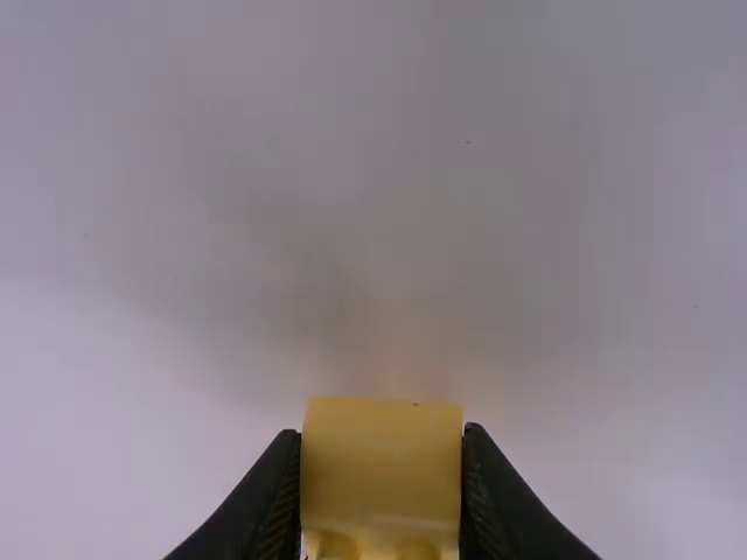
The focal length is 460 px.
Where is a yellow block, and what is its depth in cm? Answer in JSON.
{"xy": [379, 460], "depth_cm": 8.5}
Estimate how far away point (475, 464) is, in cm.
7.5
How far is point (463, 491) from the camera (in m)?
0.083
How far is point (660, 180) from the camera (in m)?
0.084
